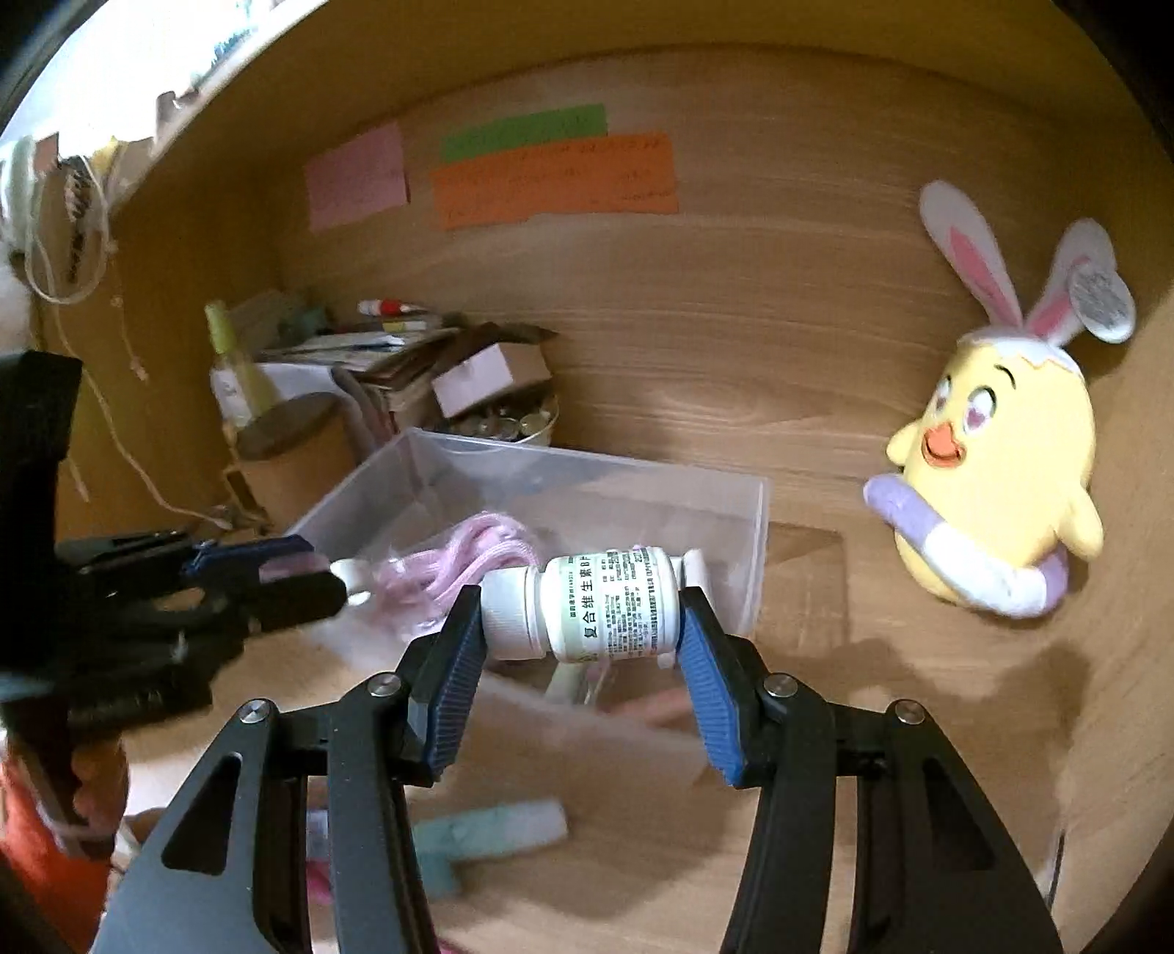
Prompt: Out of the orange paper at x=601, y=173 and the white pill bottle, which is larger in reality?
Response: the orange paper

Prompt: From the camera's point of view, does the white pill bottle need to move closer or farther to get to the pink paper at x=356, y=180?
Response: farther

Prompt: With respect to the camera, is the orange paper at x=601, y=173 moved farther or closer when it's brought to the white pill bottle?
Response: closer

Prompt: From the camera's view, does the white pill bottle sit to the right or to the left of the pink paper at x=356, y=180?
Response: right

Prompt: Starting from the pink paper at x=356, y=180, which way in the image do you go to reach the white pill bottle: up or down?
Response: down

